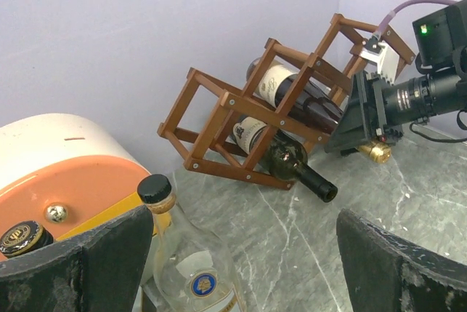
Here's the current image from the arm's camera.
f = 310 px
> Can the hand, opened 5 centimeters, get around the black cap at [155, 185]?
Yes
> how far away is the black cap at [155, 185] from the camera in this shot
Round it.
27 centimeters
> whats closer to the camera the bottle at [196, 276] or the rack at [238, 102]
The bottle
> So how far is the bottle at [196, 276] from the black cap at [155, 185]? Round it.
11 centimeters
